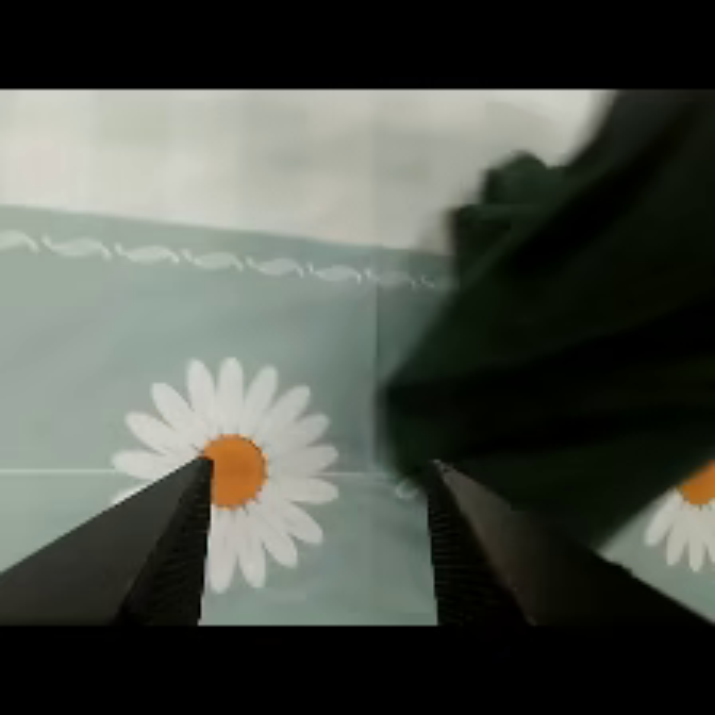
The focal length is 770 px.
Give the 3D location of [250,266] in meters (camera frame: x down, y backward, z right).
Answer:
(-0.056, -0.413, -0.045)

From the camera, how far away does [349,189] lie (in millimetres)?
439

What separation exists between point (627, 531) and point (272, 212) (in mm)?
293

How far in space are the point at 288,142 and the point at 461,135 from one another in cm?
11.1

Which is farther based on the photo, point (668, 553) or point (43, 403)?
point (668, 553)

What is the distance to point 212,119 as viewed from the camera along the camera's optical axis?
1.366 ft

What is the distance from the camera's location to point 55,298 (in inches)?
14.86

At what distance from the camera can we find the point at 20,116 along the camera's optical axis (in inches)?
15.10

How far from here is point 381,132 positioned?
45.1 centimetres

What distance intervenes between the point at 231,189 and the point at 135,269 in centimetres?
6.9

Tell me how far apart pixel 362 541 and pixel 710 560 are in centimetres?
24.4

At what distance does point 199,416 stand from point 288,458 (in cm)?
5.2

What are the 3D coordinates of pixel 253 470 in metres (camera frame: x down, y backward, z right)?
(0.053, -0.400, -0.041)

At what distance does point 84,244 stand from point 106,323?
0.138 feet

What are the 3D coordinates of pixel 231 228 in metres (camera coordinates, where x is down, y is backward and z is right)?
(-0.076, -0.412, -0.055)

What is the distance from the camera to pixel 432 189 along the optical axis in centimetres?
45.8

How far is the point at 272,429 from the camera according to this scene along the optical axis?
406 mm

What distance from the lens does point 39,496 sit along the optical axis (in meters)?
0.36

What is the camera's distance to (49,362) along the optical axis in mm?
373
